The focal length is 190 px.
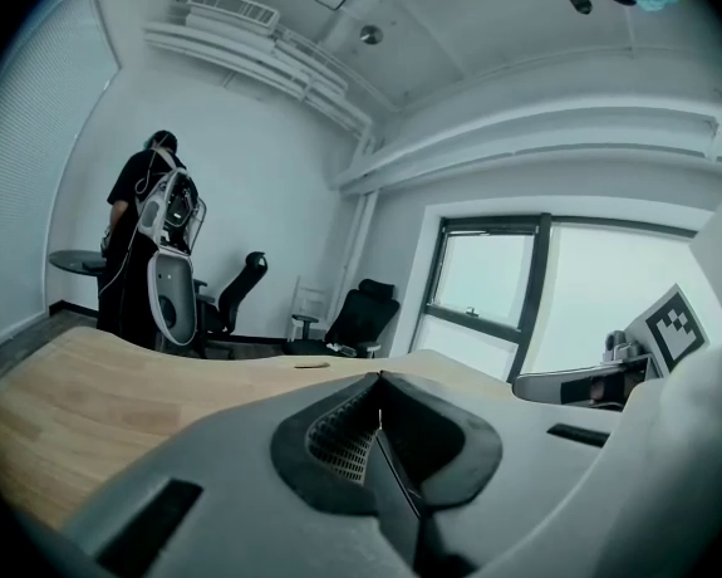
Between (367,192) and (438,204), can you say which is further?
(367,192)

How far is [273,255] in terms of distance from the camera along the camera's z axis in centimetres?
190.8

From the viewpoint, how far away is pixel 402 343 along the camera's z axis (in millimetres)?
1678

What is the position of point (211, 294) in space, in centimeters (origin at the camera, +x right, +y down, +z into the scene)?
(-143.9, 6.8, 158.7)

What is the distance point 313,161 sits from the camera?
1.93 metres

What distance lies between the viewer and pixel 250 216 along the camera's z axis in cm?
169.0

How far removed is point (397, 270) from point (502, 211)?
3.366 ft

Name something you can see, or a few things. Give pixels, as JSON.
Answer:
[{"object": "tall window", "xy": [517, 284]}]

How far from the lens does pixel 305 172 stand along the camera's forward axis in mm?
1918

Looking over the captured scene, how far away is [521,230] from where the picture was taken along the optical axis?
3.683 ft

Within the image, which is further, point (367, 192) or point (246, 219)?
point (367, 192)

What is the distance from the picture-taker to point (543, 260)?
38.37 inches

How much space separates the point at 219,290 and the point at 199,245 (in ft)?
1.53

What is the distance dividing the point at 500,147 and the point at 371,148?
1542mm

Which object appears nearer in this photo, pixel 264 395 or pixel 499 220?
pixel 264 395

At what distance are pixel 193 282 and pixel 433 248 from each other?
7.355 feet

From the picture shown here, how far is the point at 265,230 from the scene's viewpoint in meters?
1.81

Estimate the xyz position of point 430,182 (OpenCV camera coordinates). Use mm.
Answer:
(636, -988, 1551)
